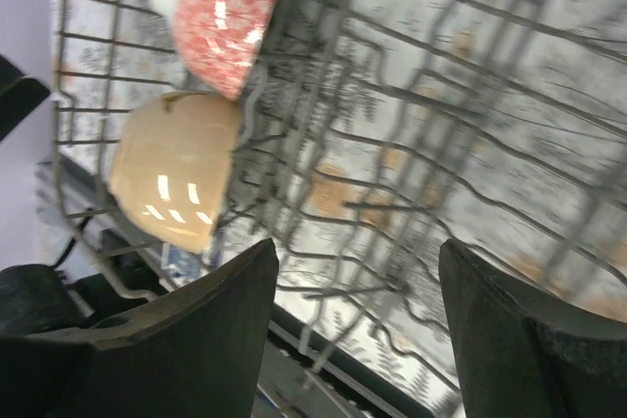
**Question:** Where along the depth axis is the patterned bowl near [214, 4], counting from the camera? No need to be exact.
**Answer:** 20 cm

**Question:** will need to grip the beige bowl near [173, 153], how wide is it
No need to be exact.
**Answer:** 7 cm

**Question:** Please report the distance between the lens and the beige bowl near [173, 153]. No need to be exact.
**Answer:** 24 cm

